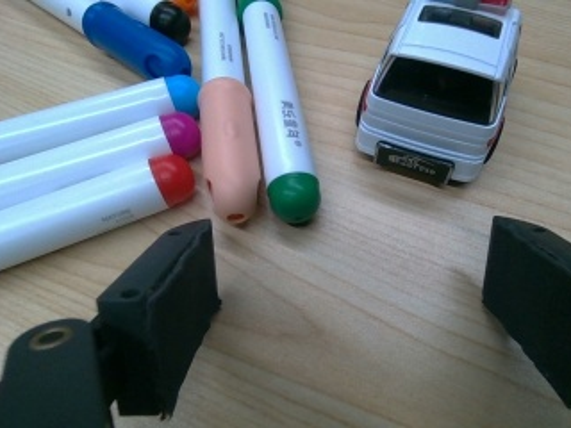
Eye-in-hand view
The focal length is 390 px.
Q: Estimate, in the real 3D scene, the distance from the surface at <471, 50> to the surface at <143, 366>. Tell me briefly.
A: I get 10.4 centimetres.
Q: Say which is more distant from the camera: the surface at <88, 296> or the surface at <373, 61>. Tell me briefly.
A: The more distant is the surface at <373, 61>.
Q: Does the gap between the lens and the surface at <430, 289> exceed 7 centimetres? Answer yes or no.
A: yes
